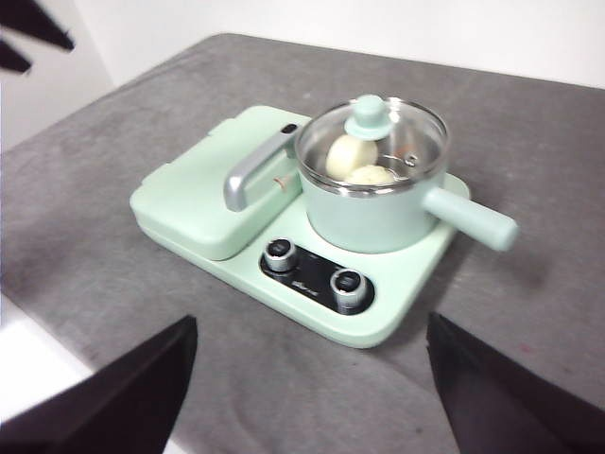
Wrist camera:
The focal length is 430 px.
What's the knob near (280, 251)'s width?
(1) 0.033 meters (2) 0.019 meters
(1) 0.033 meters
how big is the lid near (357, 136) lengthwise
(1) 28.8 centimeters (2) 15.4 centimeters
(2) 15.4 centimeters
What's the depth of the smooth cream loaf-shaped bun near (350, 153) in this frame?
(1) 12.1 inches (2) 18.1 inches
(2) 18.1 inches
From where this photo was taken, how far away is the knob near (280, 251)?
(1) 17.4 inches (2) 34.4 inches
(1) 17.4 inches
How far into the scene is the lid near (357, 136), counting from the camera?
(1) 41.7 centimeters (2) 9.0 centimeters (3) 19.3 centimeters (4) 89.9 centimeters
(1) 41.7 centimeters
